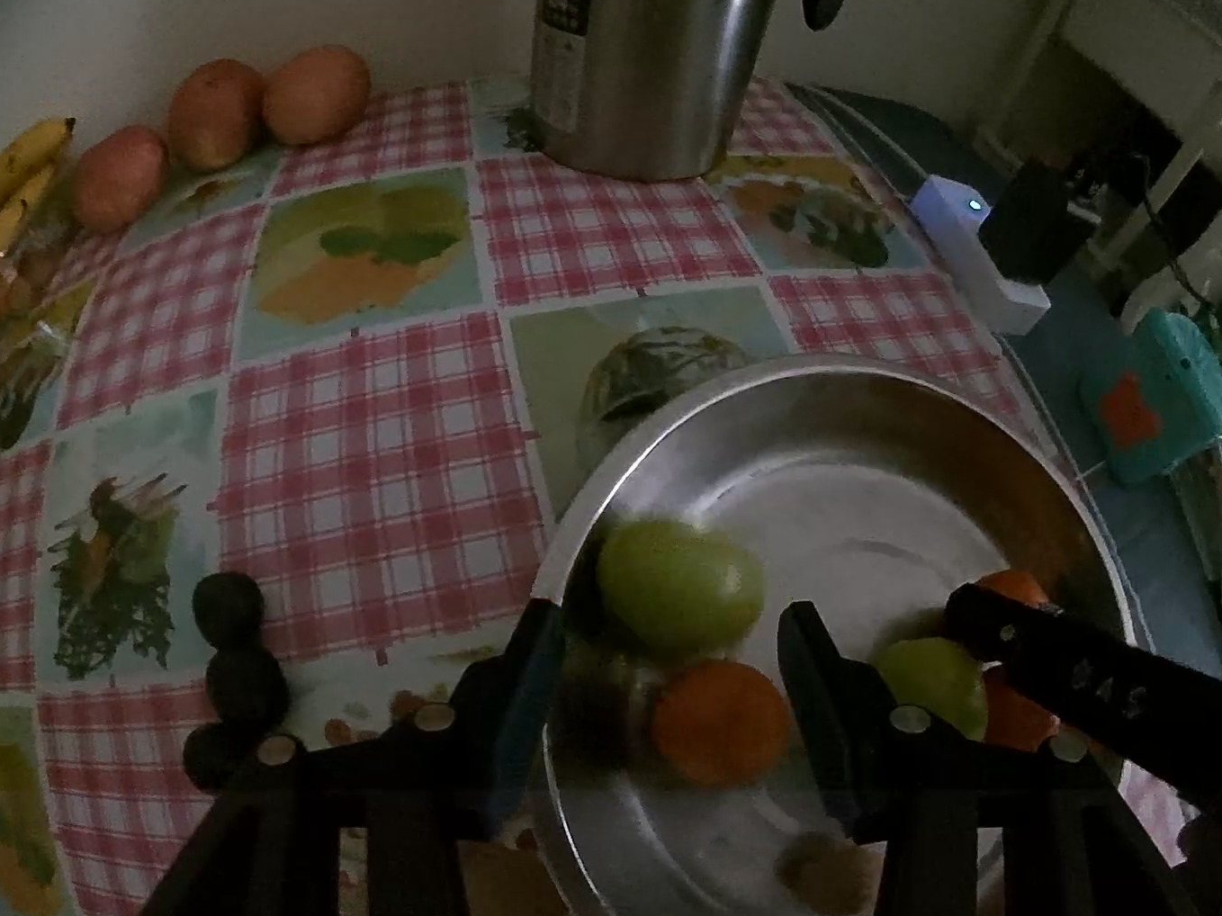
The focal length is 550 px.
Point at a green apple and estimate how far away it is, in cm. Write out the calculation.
Position in the image: (680, 584)
Endpoints: (595, 565), (758, 619)
Size in pixels = √((758 − 595)² + (619 − 565)²) = 172 px
Actual size ≈ 4.4 cm
Depth = focal length × actual size / size in pixels = 550 × 4.4 / 172 = 14.1 cm
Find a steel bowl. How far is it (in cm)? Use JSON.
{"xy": [836, 381], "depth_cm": 19.1}
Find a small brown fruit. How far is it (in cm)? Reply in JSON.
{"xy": [823, 872], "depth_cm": 12.4}
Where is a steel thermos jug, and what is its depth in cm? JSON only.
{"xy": [656, 4], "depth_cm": 19.0}
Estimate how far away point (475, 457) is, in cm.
18.4
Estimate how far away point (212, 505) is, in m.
0.154
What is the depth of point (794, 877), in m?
0.136
